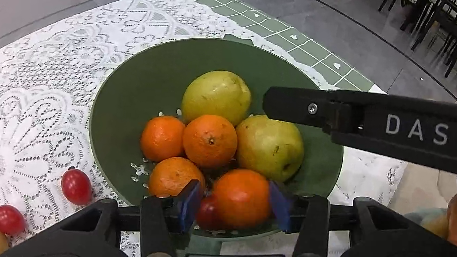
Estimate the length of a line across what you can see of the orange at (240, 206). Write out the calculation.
Physical size ≈ 4.0 cm
Edge pixels: (237, 168), (242, 229)
Size in pixels = √((242 − 237)² + (229 − 168)²) = 61 px
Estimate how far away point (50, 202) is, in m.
0.187
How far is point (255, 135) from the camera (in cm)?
21.5
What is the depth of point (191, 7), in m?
0.482
